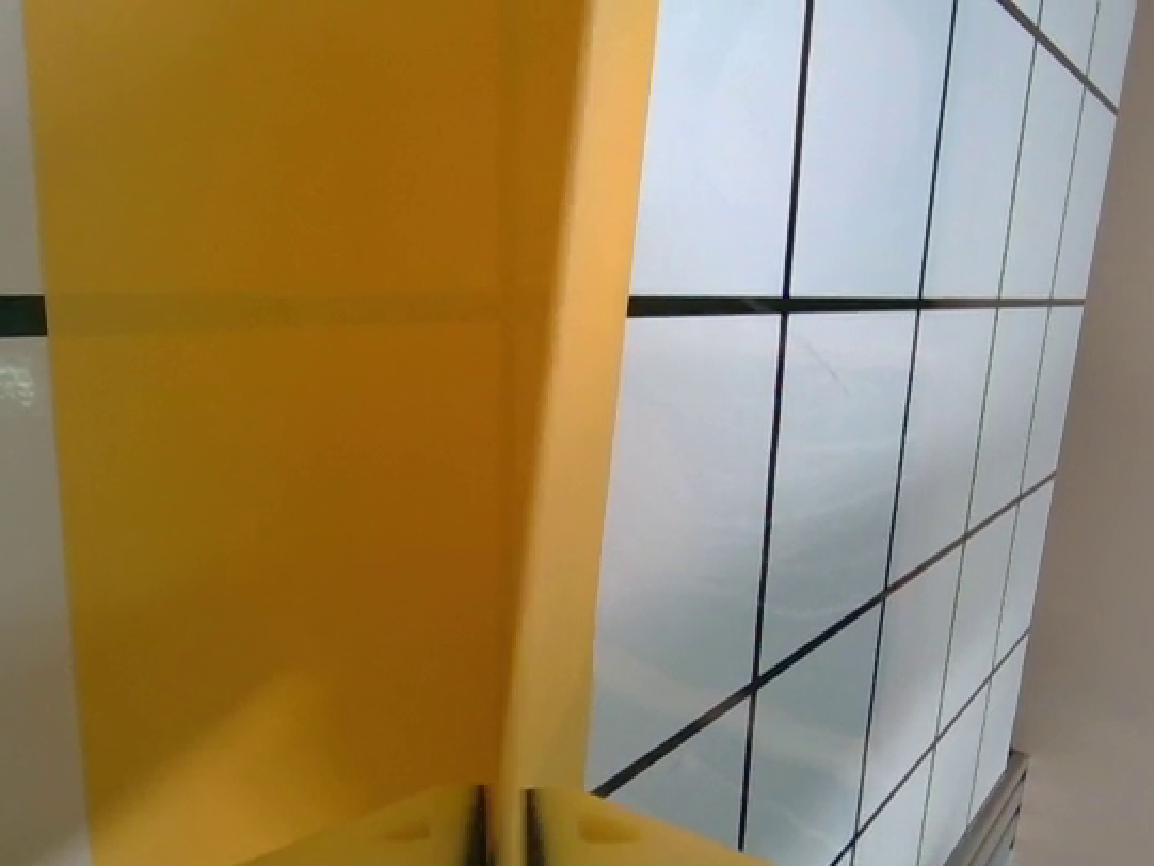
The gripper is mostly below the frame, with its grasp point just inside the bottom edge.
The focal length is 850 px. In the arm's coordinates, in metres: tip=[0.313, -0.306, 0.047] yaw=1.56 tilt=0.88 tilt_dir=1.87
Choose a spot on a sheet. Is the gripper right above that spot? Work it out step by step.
Sheet: pixel (308, 427)
Going straight down, the gripper lands at: (318, 728)
Error right in the image ≈ 0.001 m
Error up in the image ≈ 0.041 m
Image right, in the arm's axes = (cos(yaw), sin(yaw)) = (cos(1.56), sin(1.56)) = (0.011, 1.000)
Image up, in the arm's axes = (-sin(yaw), cos(yaw)) = (-1.000, 0.011)
Move = error right · image right + error up · image up = 0.001 · (0.011, 1.000) + 0.041 · (-1.000, 0.011) = (-0.041, 0.001) m
Goal = tip + move = (0.313, -0.306) + (-0.041, 0.001) = (0.272, -0.305) m
Distance to move = √((-0.041)² + 0.001²) = 0.041 m
Lined up (within 0.02 m)? 0.041 ≥ 0.02, so no
